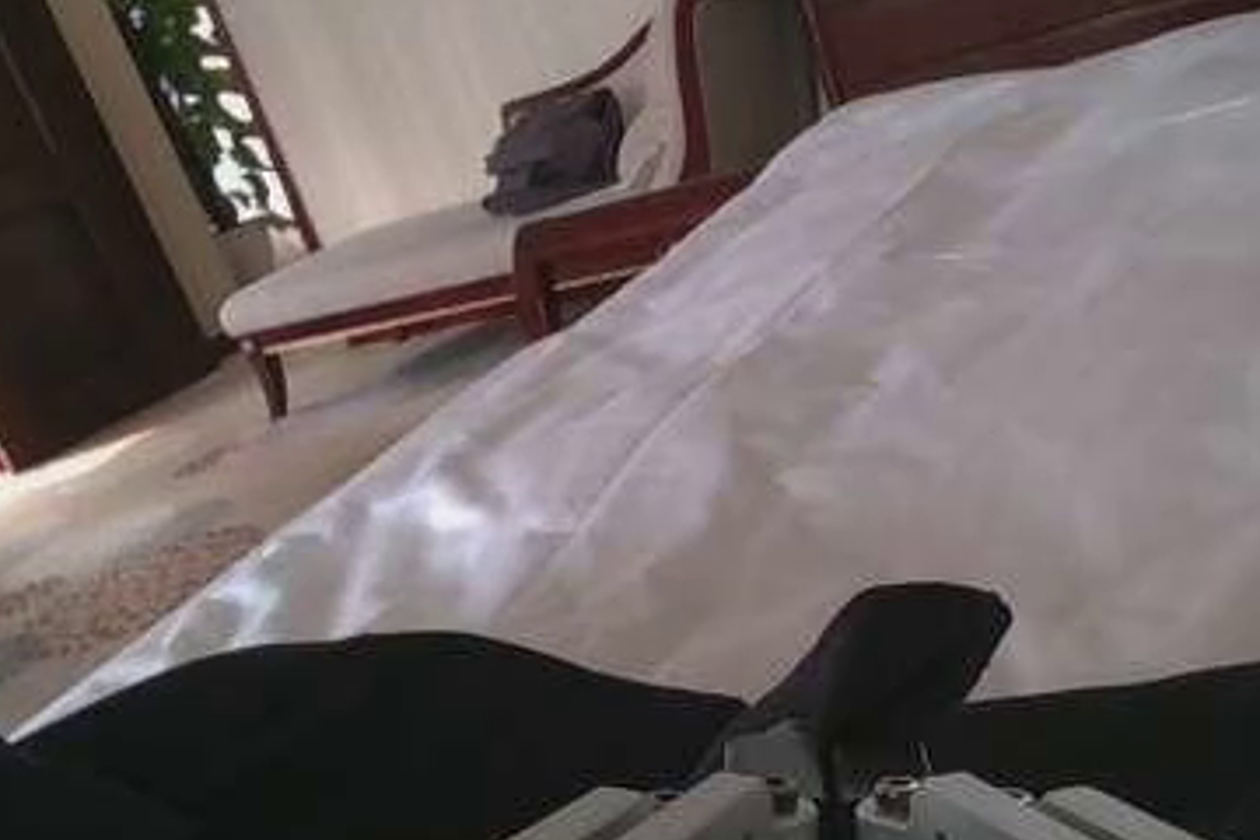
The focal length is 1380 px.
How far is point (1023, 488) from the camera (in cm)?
59.8
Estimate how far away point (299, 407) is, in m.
4.142
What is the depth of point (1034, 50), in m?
3.076
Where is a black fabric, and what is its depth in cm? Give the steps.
Position in the image: (551, 155)
Edges: (492, 174), (622, 130)
Size in pixels = sqrt((622 - 492)^2 + (174 - 130)^2) = 137 px
True size ≈ 37.2 cm
Depth = focal length * true size / size in pixels = 1380 * 37.2 / 137 = 374.7 cm
